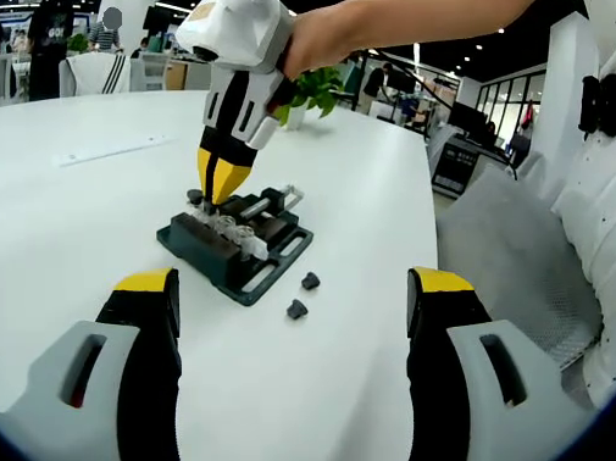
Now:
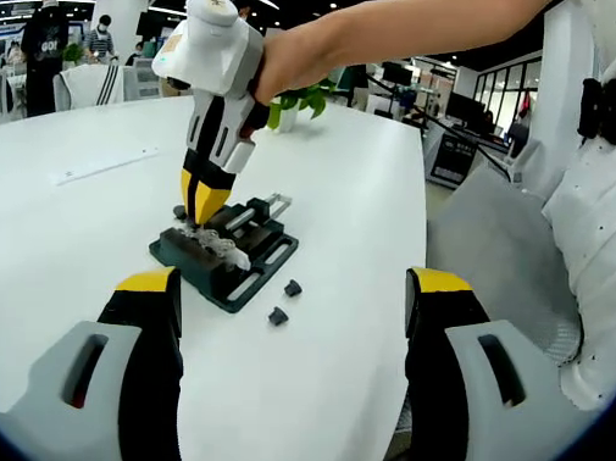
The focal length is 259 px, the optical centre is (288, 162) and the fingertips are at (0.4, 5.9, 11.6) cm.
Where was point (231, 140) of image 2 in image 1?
[257, 114]
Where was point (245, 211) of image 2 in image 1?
[260, 201]
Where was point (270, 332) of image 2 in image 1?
[287, 325]
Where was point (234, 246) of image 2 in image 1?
[252, 234]
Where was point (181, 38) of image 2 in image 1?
[214, 5]
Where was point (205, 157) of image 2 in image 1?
[226, 134]
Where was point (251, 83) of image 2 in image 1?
[281, 58]
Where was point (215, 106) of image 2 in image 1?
[237, 83]
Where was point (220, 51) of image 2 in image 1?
[253, 22]
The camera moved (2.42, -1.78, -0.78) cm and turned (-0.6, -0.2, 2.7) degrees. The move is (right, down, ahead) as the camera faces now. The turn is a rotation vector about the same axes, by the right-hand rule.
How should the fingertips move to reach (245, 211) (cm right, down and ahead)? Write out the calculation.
In image 1: (260, 201)
Lens distortion: small
Without the rotation = (260, 201) rotated by (0.6, 0.2, -2.7) degrees = (263, 199)
Parallax in x = 263 − 245 = 18 px
Pixels from centre = 263 − 288 = -25 px
Depth = (focal length × move right − pixels from centre × move ahead) ÷ parallax = (259 × 2.42 − (-25) × (-0.78)) ÷ 18 = (626.78 − 19.5) ÷ 18 = 607.28 ÷ 18 = 33.7 cm
Right of the camera = (x − centre x) × depth ÷ focal length = (245 − 288) × 33.7 ÷ 259 = -5.6 cm
Down from the camera = (y − centre y) × depth ÷ focal length = (211 − 162) × 33.7 ÷ 259 = 6.4 cm
Offset = (right, down, depth) − fingertips = (-5.6, 6.4, 33.7) − (0.4, 5.9, 11.6) = (-6.0, 0.5, 22.1) cm
Between the fingers? no
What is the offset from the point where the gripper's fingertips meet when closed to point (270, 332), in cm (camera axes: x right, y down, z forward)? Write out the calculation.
In image 1: (287, 325)
Lens distortion: too large to triangulate
Depth by eye ≈ 20.7 cm
Right of the camera ≈ -1.8 cm
Down from the camera ≈ 16.1 cm
Offset = (right, down, depth) − fingertips = (-1.8, 16.1, 20.7) − (0.4, 5.9, 11.6) = (-2.2, 10.2, 9.1) cm
Between the fingers? no
